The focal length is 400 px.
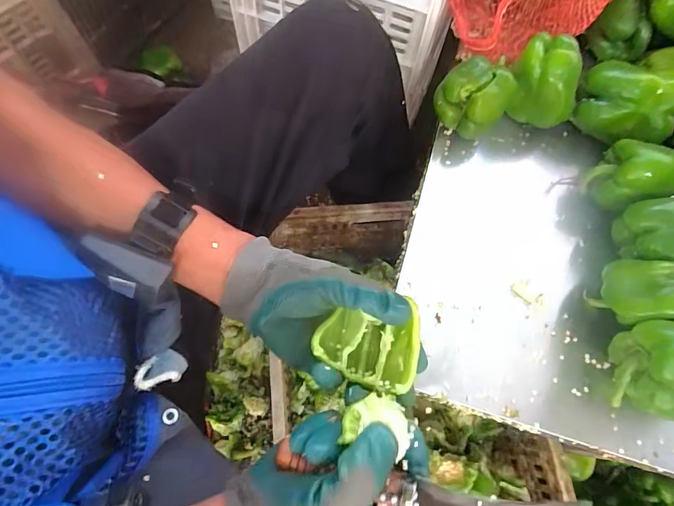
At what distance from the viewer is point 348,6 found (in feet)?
1.294

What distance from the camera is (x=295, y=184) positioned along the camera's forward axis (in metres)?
0.456

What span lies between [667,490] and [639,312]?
1.460 ft

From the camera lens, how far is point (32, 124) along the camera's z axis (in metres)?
0.294

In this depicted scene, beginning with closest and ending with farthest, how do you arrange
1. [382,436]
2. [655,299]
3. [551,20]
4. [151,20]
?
[382,436] → [655,299] → [551,20] → [151,20]

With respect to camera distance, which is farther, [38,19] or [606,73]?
[38,19]

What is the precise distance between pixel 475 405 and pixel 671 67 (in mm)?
506

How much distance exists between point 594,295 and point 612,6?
377 millimetres

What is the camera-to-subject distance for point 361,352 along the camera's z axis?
0.348m

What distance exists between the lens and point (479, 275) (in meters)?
0.452

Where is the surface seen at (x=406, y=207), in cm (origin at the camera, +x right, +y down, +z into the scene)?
(10.4, -6.8, 60.5)

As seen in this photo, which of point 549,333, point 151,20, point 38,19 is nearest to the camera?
point 549,333

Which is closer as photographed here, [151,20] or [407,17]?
[407,17]

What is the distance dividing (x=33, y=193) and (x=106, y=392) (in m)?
0.157

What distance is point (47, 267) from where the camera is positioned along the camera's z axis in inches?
10.40

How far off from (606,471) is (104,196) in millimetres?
824

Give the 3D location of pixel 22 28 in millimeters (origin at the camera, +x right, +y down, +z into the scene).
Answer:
(-535, -382, 688)

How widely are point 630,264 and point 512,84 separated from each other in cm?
23.2

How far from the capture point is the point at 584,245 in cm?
48.1

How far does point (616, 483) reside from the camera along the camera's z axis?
0.656 m

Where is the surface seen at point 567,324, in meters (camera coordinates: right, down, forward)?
(0.250, 0.078, 0.437)

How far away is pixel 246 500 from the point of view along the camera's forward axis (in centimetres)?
28.4

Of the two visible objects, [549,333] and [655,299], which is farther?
[549,333]
